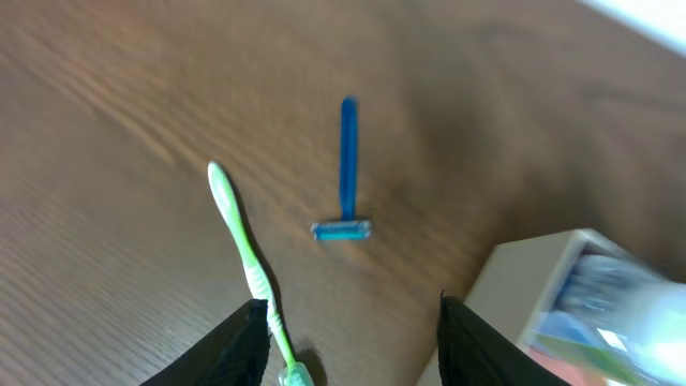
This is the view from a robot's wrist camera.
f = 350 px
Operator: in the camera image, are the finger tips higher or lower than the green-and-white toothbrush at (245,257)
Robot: Lower
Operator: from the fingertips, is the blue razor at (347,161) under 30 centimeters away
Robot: Yep
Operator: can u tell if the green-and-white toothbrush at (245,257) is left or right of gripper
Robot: Left
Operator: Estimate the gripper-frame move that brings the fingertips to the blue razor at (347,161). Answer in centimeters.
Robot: 0.2 centimeters right / 2.5 centimeters down / 18.7 centimeters forward
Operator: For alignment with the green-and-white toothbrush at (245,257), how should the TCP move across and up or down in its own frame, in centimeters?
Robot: 6.9 centimeters left / 7.3 centimeters down
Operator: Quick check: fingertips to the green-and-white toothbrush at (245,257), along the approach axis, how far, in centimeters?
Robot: 12.6 centimeters
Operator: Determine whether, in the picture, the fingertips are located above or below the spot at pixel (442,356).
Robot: Above
